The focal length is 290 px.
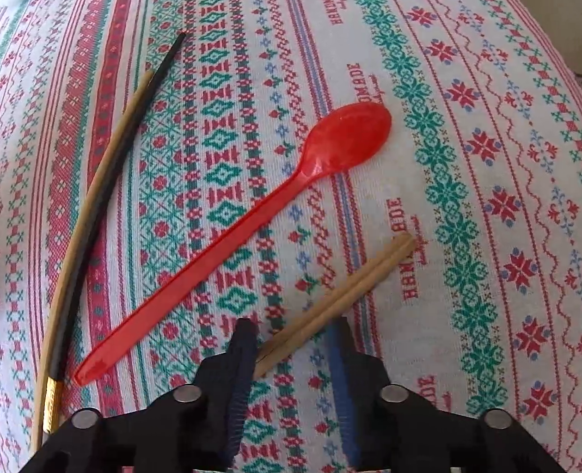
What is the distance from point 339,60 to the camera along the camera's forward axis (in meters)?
0.152

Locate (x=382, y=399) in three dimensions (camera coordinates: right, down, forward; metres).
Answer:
(0.022, 0.040, 0.075)

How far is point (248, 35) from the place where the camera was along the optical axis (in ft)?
0.530

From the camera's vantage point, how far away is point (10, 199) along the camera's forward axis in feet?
0.529

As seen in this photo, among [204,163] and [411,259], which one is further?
[204,163]

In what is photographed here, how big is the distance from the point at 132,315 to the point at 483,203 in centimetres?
15.7

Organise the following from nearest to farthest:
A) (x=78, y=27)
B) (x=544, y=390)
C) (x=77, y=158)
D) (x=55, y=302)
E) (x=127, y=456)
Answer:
1. (x=127, y=456)
2. (x=544, y=390)
3. (x=55, y=302)
4. (x=77, y=158)
5. (x=78, y=27)

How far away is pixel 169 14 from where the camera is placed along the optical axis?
175 millimetres

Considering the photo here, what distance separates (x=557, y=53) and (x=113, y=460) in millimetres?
278

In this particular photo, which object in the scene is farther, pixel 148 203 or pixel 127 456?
pixel 148 203

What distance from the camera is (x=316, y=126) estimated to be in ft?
0.451

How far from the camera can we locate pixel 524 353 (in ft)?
0.359

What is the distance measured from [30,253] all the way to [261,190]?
13.7 centimetres

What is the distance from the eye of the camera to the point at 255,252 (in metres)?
0.136

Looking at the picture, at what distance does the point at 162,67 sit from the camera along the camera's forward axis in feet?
0.531

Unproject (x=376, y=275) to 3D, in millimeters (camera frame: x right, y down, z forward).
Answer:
(32, 15, 125)

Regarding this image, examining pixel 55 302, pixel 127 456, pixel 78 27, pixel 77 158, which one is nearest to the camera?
pixel 127 456

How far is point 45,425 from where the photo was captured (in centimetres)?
12.5

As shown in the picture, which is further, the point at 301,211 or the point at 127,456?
the point at 301,211

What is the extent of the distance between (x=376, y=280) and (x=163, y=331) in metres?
0.089

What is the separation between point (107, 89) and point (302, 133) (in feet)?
0.403

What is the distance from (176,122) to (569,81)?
0.722 ft

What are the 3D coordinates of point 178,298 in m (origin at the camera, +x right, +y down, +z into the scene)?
(-0.046, 0.026, 0.135)
